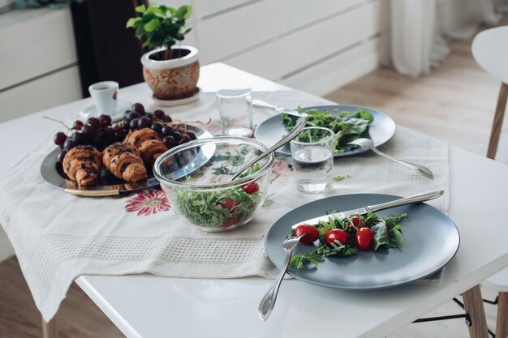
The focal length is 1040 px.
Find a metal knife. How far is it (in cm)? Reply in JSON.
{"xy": [375, 207], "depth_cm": 153.7}
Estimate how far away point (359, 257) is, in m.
1.443
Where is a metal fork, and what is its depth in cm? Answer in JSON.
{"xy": [274, 288], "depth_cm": 137.7}
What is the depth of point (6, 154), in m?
1.920
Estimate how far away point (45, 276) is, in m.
1.566
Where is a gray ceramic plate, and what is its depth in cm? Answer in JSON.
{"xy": [370, 263], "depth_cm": 142.7}
